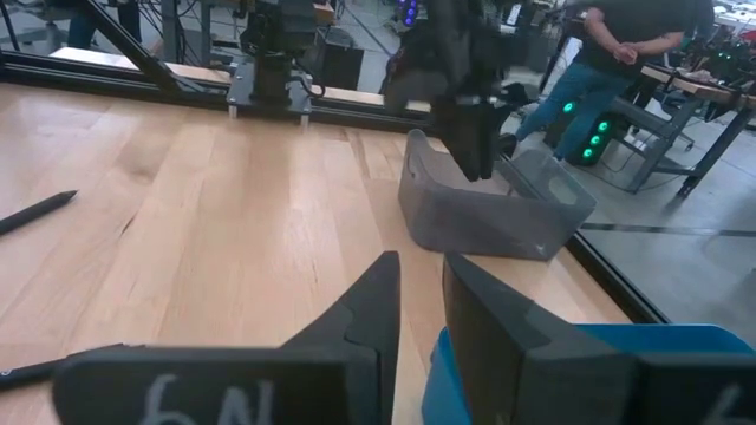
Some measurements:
Work out how far left or right the black pen near (59, 200) is from the claw. Measure in m. Digits only. Use signs: + is right. -0.298
Left or right of the gripper: the grey bin near (508, 216)? right
how far is the grey bin near (508, 216) in front of gripper along the direction its pointing
Measure in m. Digits only. 0.267
